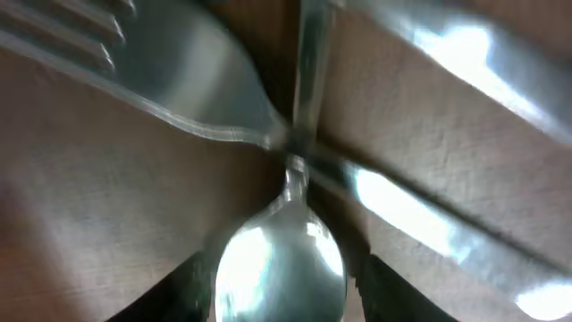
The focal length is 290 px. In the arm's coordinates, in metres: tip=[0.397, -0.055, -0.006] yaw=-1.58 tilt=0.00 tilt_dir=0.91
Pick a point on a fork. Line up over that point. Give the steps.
Fork: pixel (170, 72)
Going straight down, the gripper lands at: (282, 266)
Offset right in the image: about -0.029 m
Offset up in the image: about 0.062 m
Image right, in the arm's axes = (cos(yaw), sin(yaw)) = (cos(-1.58), sin(-1.58)) = (-0.009, -1.000)
Image up, in the arm's axes = (-sin(yaw), cos(yaw)) = (1.000, -0.009)
Move = offset right * image right + offset up * image up = -0.029 * (-0.009, -1.000) + 0.062 * (1.000, -0.009) = (0.062, 0.028) m
Target = tip + move = (0.397, -0.055) + (0.062, 0.028) = (0.459, -0.027) m
Length of the move = sqrt(0.062^2 + 0.028^2) = 0.068 m
Lined up before moving (within 0.02 m)? 0.068 >= 0.02, so no
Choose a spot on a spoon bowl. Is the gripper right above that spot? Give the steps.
Spoon bowl: pixel (281, 263)
Going straight down, the gripper lands at: (282, 266)
Offset right in the image: about -0.001 m
Offset up in the image: about 0.008 m
Image right, in the arm's axes = (cos(yaw), sin(yaw)) = (cos(-1.58), sin(-1.58)) = (-0.009, -1.000)
Image up, in the arm's axes = (-sin(yaw), cos(yaw)) = (1.000, -0.009)
Move = offset right * image right + offset up * image up = -0.001 * (-0.009, -1.000) + 0.008 * (1.000, -0.009) = (0.008, 0.001) m
Target = tip + move = (0.397, -0.055) + (0.008, 0.001) = (0.405, -0.054) m
Length of the move = sqrt(0.008^2 + 0.001^2) = 0.008 m
Lined up (within 0.02 m)? 0.008 < 0.02, so yes
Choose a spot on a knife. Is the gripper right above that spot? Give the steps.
Knife: pixel (475, 61)
Going straight down, the gripper lands at: (282, 266)
Offset right in the image: about 0.045 m
Offset up in the image: about 0.064 m
Image right, in the arm's axes = (cos(yaw), sin(yaw)) = (cos(-1.58), sin(-1.58)) = (-0.009, -1.000)
Image up, in the arm's axes = (-sin(yaw), cos(yaw)) = (1.000, -0.009)
Move = offset right * image right + offset up * image up = 0.045 * (-0.009, -1.000) + 0.064 * (1.000, -0.009) = (0.064, -0.046) m
Target = tip + move = (0.397, -0.055) + (0.064, -0.046) = (0.461, -0.101) m
Length of the move = sqrt(0.064^2 + (-0.046)^2) = 0.079 m
Lined up (within 0.02 m)? 0.079 >= 0.02, so no
